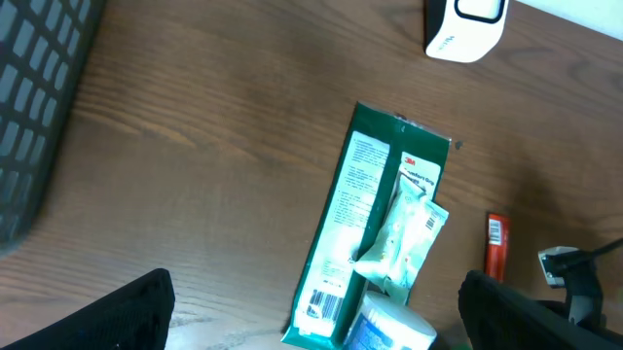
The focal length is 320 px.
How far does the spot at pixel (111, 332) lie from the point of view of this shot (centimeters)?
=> 6.9
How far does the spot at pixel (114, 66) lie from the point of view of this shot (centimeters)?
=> 35.5
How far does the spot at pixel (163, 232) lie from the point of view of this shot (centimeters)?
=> 34.4
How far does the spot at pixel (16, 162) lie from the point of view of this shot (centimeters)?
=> 25.6
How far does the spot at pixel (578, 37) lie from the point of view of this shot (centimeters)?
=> 52.9
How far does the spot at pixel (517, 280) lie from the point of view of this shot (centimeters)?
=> 43.6
